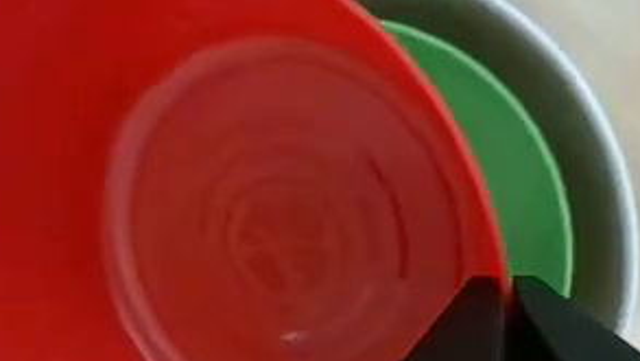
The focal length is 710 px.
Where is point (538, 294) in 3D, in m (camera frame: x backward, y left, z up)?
(-0.092, -0.030, -0.015)

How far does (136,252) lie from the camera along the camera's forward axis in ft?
0.54

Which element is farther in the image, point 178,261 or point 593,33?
point 593,33

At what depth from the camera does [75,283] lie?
15.9 cm

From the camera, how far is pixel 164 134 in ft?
0.52

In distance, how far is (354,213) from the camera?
14.9 cm

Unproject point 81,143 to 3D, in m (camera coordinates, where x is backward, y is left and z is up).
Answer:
(-0.156, 0.047, 0.007)

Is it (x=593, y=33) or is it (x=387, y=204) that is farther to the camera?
(x=593, y=33)

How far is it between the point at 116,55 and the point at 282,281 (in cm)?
5.6

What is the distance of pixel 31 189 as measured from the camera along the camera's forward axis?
0.15m

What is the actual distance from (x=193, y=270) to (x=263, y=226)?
1.9 cm

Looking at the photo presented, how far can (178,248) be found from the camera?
0.531 feet

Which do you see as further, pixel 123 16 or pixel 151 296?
pixel 151 296

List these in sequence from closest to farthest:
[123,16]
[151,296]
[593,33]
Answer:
[123,16] < [151,296] < [593,33]

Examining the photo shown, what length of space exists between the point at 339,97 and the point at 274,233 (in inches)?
1.30

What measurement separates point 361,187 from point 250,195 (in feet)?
0.08

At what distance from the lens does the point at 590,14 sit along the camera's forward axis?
22.6cm

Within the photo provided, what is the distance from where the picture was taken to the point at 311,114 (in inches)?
5.75

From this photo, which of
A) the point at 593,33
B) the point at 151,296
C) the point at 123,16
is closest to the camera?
the point at 123,16

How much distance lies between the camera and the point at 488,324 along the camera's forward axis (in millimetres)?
83

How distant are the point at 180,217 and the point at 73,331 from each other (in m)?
0.03

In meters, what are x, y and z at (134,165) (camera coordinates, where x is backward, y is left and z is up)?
(-0.160, 0.038, 0.003)

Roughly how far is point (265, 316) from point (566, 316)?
8.6 cm
